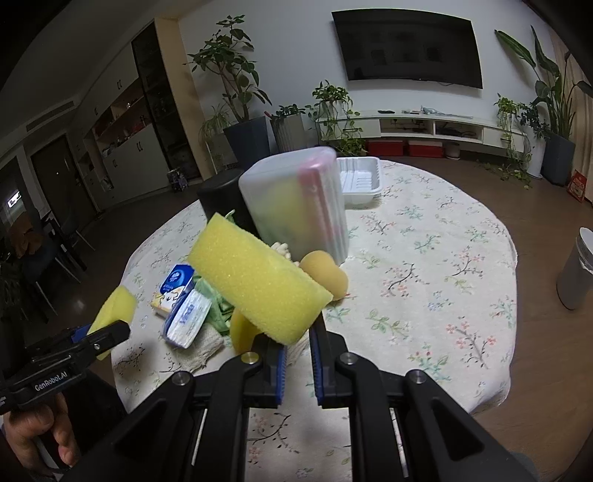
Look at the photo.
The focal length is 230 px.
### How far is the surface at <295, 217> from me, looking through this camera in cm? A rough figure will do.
23 cm.

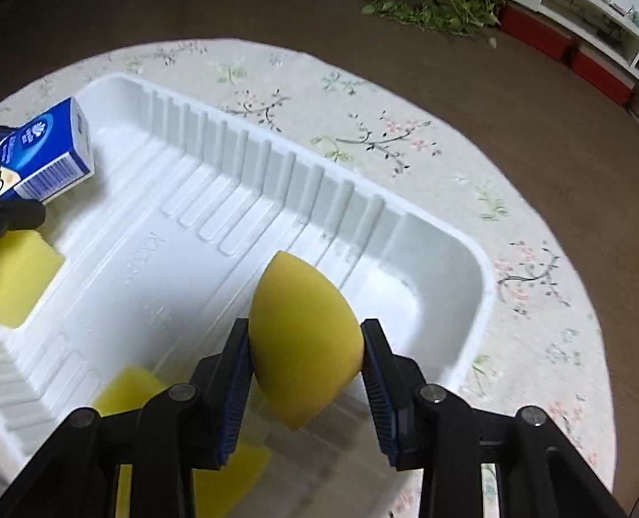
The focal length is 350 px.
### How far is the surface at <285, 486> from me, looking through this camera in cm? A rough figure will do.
12 cm.

